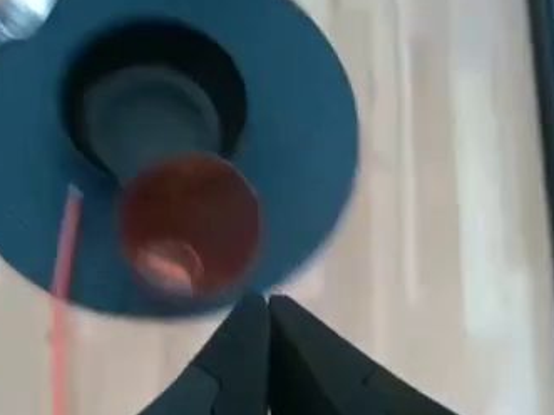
Depth check: which is nearer the camera, point [71, 104] or point [10, 318]?
Point [10, 318], I think.
Depth check: which is nearer the camera, point [409, 112] or point [101, 317]?
Point [101, 317], I think.
Depth check: which is nearer the camera, point [111, 199] or point [409, 40]?
Point [111, 199], I think.
Is point [101, 27] less than 70 cm away from where the picture was taken?
Yes.
What is the direct line distance between point [71, 104] and point [409, 112]? No need to be exact.
I get 35 cm.
what is distance between point [409, 40] and point [101, 317]
No need to be exact.
About 45 cm.
